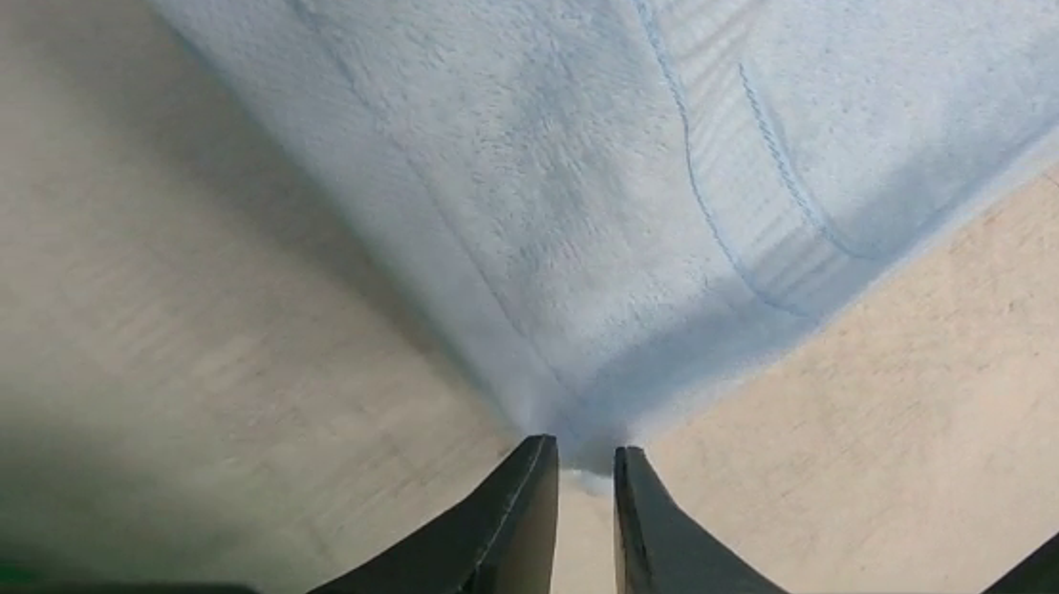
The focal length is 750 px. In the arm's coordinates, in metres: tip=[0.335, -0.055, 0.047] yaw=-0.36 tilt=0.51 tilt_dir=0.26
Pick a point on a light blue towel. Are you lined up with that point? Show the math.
Light blue towel: pixel (635, 140)
Spot straight below the gripper: (524, 366)
Error right in the image ≈ 0.027 m
Error up in the image ≈ 0.050 m
Image right, in the arm's axes = (cos(yaw), sin(yaw)) = (cos(-0.36), sin(-0.36)) = (0.936, -0.352)
Image up, in the arm's axes = (-sin(yaw), cos(yaw)) = (0.352, 0.936)
Move = error right × image right + error up × image up = 0.027 × (0.936, -0.352) + 0.050 × (0.352, 0.936) = (0.043, 0.037) m
Target = tip + move = (0.335, -0.055) + (0.043, 0.037) = (0.378, -0.018) m
Distance to move = √(0.043² + 0.037²) = 0.057 m
Lined up (within 0.02 m)? 0.057 ≥ 0.02, so no
